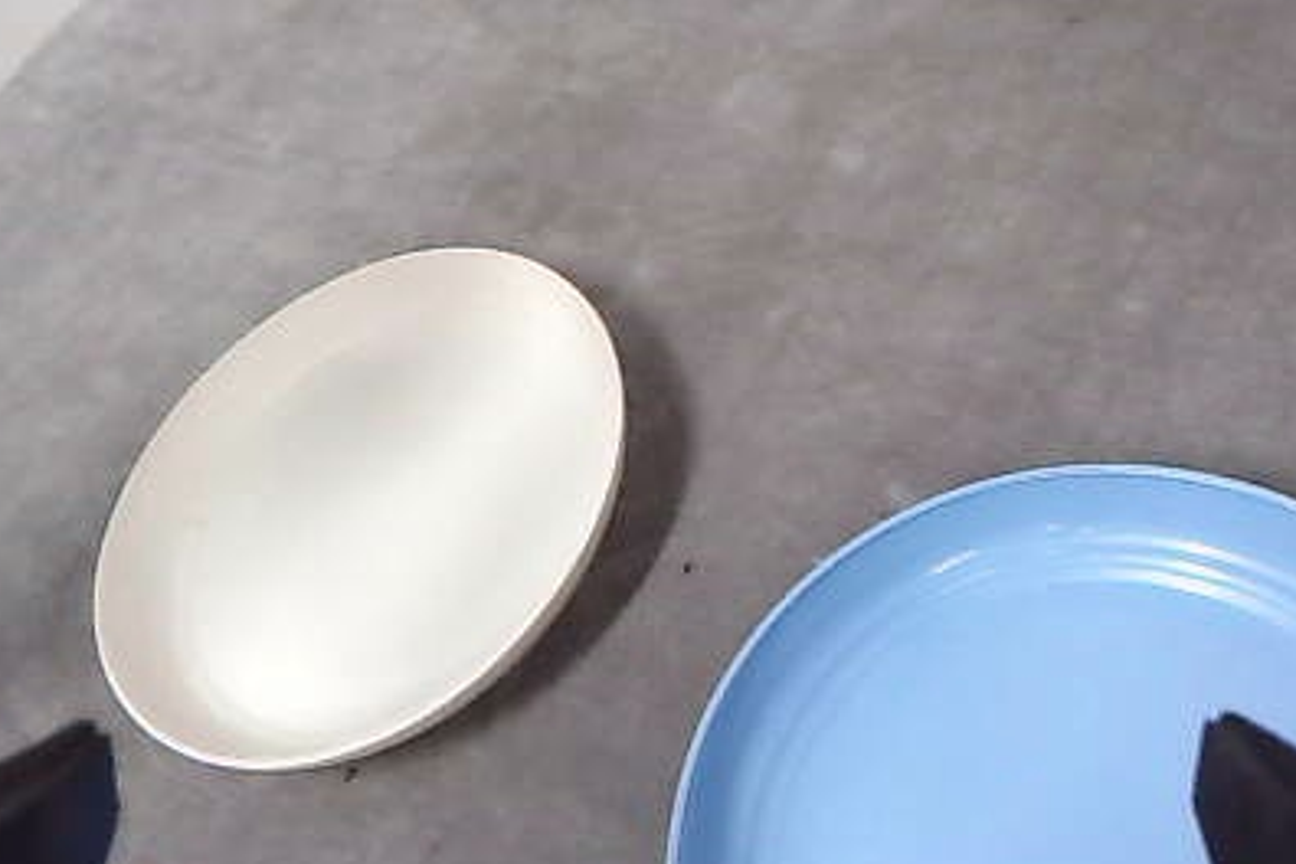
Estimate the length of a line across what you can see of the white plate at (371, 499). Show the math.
Actual size ≈ 19.8 cm
Edge pixels: (144, 733), (581, 295)
Size in pixels = √((581 - 144)² + (733 - 295)²) = 619 px
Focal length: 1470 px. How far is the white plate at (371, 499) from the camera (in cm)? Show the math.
Depth = focal length · actual size / size in pixels = 1470 · 19.8 / 619 = 47.0 cm
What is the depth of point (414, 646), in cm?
46.4
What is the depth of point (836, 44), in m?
0.560
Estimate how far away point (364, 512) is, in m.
0.510
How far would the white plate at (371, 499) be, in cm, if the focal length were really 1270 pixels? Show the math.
Depth = focal length · actual size / size in pixels = 1270 · 19.8 / 619 = 40.6 cm
